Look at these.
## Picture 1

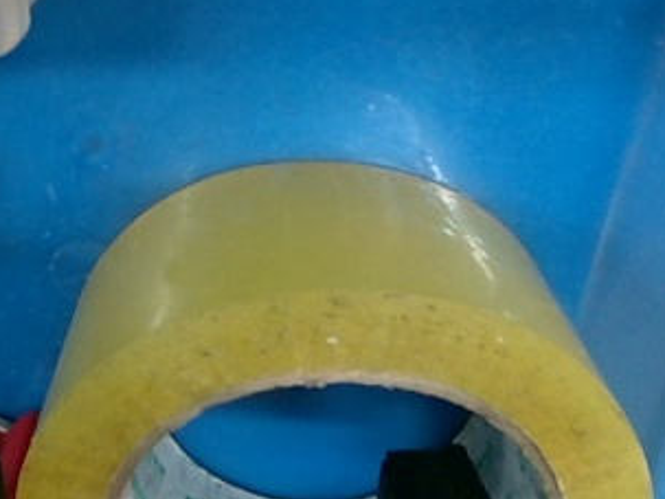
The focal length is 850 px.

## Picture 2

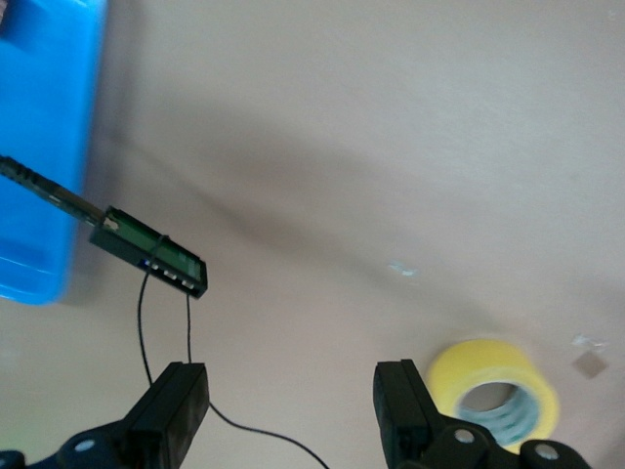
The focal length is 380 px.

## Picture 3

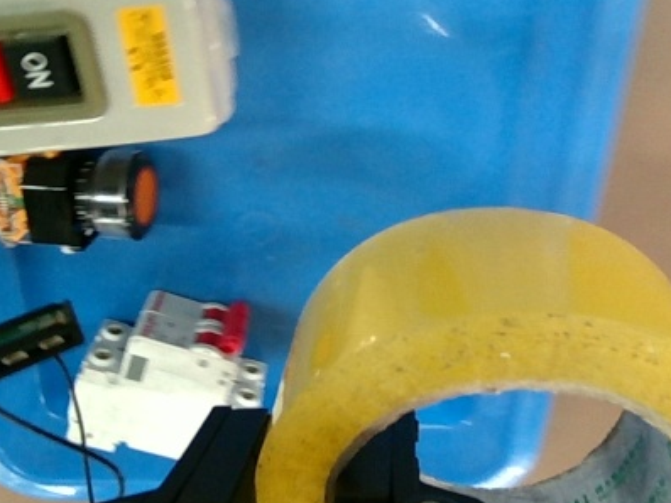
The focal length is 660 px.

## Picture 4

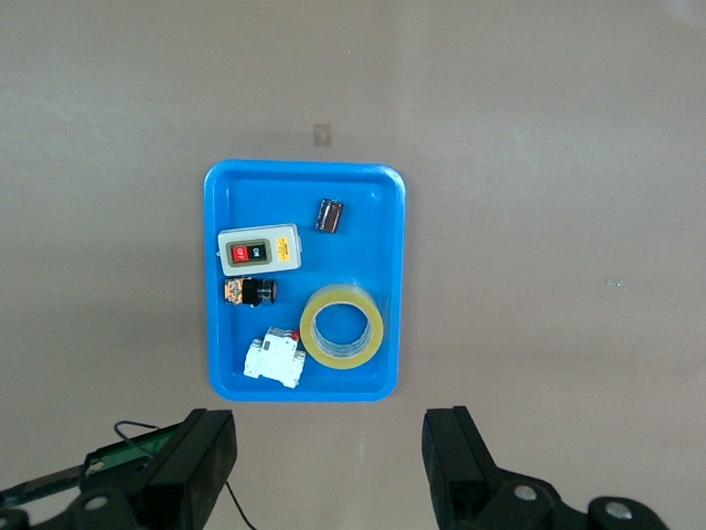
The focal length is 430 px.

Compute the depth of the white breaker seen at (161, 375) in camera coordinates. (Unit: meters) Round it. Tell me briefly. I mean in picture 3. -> The depth is 0.27 meters.
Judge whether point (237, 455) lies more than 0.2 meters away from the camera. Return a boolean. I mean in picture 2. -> true
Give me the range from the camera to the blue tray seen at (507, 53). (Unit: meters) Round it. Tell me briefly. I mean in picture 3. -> The depth is 0.24 meters.
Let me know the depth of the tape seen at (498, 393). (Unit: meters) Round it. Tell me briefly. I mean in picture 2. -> It's about 0.41 meters away.
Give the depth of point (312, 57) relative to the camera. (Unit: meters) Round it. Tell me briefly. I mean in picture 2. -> Roughly 0.33 meters from the viewpoint.
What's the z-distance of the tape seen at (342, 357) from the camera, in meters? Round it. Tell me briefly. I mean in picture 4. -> Roughly 0.58 meters from the viewpoint.
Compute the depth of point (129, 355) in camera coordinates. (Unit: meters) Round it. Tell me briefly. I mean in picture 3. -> 0.27 meters or so.
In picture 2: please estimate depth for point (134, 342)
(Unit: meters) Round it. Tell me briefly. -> Somewhere near 0.43 meters.
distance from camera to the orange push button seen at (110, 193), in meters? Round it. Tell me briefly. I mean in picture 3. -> It's 0.24 meters away.
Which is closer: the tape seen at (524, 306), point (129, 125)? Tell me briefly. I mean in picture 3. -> Pretty sure it's the tape seen at (524, 306).
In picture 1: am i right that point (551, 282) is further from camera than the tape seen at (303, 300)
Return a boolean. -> true
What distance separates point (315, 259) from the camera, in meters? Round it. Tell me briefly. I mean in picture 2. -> I'd estimate 0.38 meters.
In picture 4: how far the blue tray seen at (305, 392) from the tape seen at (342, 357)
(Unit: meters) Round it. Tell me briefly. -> Around 0.08 meters.
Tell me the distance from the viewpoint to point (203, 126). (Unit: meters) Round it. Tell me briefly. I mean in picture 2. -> Roughly 0.35 meters.
